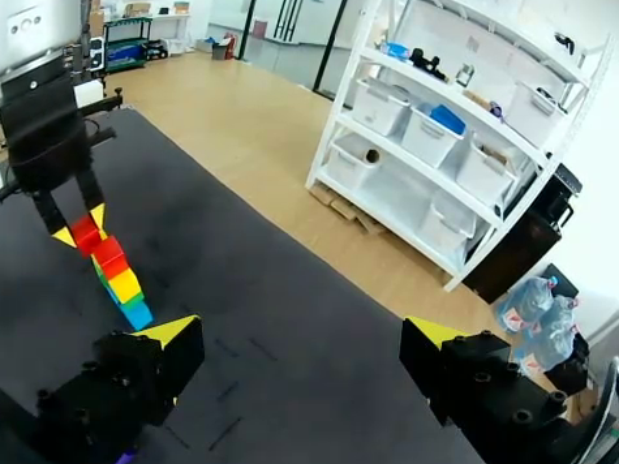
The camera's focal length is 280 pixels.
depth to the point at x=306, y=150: 2.2 m
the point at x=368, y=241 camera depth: 1.6 m
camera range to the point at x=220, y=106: 2.3 m
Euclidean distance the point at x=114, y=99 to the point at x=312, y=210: 1.9 m
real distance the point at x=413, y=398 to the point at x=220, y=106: 2.7 m
